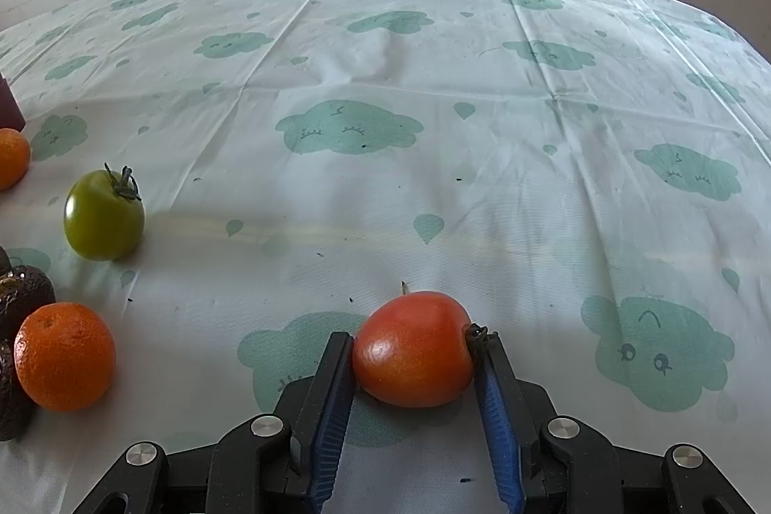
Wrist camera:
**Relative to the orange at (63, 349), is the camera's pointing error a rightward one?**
yes

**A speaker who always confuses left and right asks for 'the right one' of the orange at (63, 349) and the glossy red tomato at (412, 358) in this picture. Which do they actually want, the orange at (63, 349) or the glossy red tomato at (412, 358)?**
the orange

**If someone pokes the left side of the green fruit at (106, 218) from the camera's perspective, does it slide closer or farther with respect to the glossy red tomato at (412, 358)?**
closer

